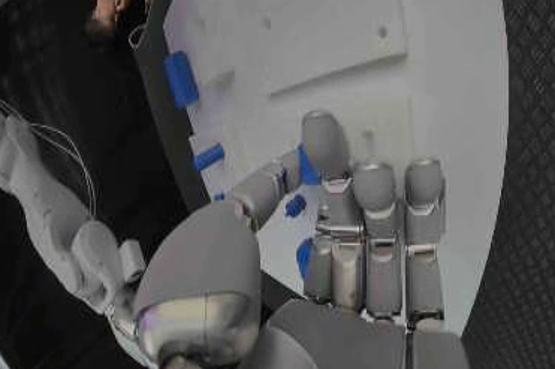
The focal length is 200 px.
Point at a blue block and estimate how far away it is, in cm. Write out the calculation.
Location: (181, 79)
Edges: (172, 55), (189, 103)
Span in pixels = sqrt((189 - 172)^2 + (103 - 55)^2) = 51 px
True span ≈ 5.7 cm
Distance = focal length * true span / span in pixels = 200 * 5.7 / 51 = 22.4 cm
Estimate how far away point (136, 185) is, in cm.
51.8
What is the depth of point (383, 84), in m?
0.10
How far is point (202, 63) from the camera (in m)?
0.18
